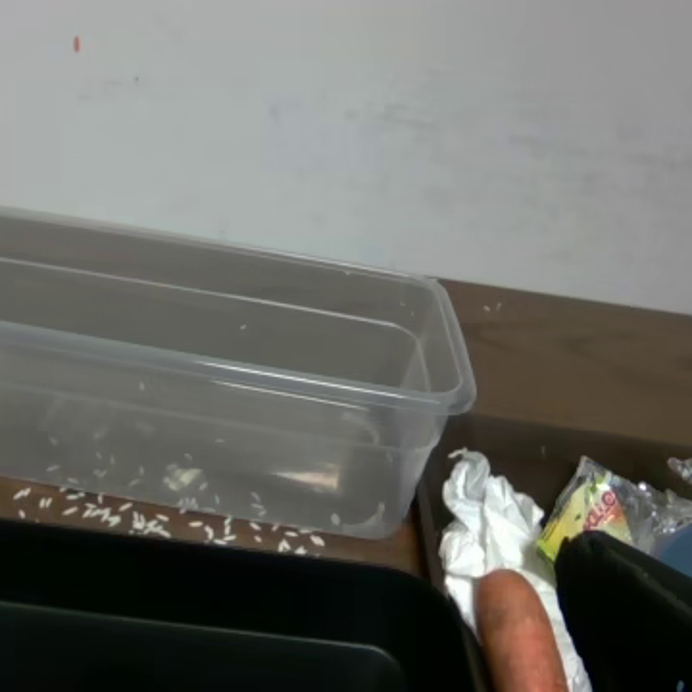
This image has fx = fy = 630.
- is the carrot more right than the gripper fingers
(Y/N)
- Y.
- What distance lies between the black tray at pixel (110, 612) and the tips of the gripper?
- It's 19.3 centimeters.
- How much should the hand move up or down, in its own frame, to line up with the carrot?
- 14.0 centimeters down relative to the gripper axis.
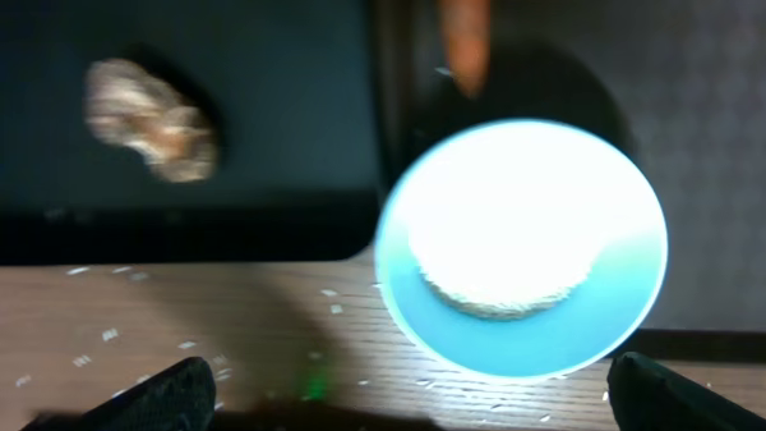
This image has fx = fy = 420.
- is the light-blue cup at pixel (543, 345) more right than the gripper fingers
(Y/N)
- Y.
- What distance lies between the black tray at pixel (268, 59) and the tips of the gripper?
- It's 17.2 centimeters.
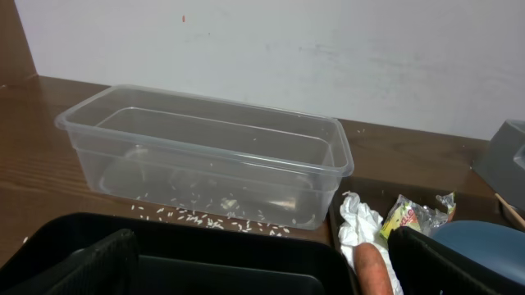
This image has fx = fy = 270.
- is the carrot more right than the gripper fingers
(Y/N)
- Y.
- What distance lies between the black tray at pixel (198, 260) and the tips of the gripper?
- It's 19.4 centimeters.
